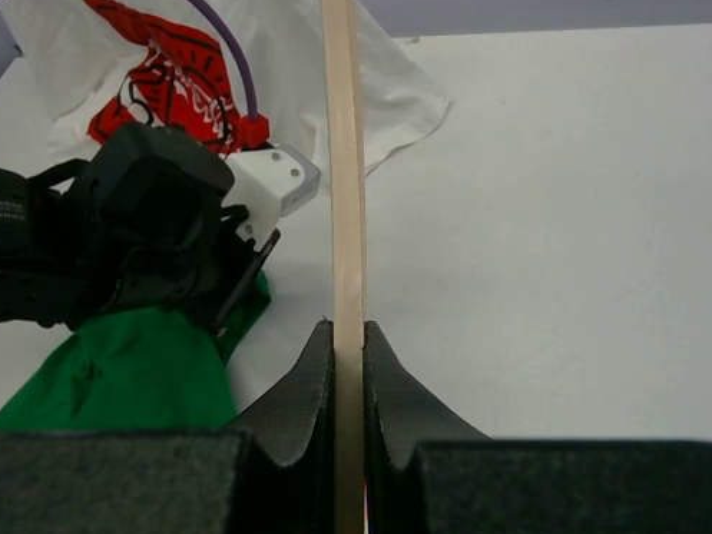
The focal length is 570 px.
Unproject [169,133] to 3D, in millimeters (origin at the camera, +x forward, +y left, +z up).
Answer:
(310, 103, 74)

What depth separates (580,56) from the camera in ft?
2.009

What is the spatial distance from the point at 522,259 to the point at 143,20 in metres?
0.455

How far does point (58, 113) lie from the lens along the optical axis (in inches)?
30.14

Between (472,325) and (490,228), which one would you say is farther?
(490,228)

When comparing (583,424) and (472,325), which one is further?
(472,325)

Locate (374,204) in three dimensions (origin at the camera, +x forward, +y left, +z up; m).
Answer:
(0.574, -0.019, 0.064)

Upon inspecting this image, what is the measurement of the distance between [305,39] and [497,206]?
0.779ft

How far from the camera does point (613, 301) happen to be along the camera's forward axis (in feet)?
1.527

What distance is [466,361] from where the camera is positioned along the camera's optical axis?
46.9 cm

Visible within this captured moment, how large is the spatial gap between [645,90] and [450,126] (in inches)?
7.89

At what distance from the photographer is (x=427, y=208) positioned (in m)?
0.557

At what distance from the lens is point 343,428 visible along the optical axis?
0.354 feet

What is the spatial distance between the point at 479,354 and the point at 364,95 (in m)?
0.284

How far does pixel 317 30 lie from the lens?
49.9 cm

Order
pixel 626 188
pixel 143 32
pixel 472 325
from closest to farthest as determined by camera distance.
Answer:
1. pixel 472 325
2. pixel 626 188
3. pixel 143 32

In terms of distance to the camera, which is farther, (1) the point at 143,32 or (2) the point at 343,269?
(1) the point at 143,32

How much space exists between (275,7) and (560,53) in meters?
0.331

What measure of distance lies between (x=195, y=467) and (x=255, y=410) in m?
0.058

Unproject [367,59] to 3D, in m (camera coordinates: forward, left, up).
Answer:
(0.547, -0.011, 0.204)

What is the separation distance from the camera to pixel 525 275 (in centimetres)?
49.6

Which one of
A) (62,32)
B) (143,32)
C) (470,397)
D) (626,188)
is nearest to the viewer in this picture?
(470,397)

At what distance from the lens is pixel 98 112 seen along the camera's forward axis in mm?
703
